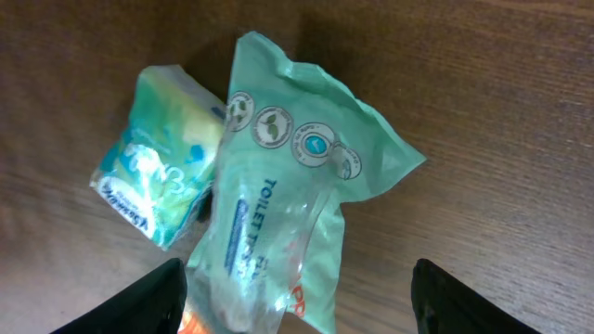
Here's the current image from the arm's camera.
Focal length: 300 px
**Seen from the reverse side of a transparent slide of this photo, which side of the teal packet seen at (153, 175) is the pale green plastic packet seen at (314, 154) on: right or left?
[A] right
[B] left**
B

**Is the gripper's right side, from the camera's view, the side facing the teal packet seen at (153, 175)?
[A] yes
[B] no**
B

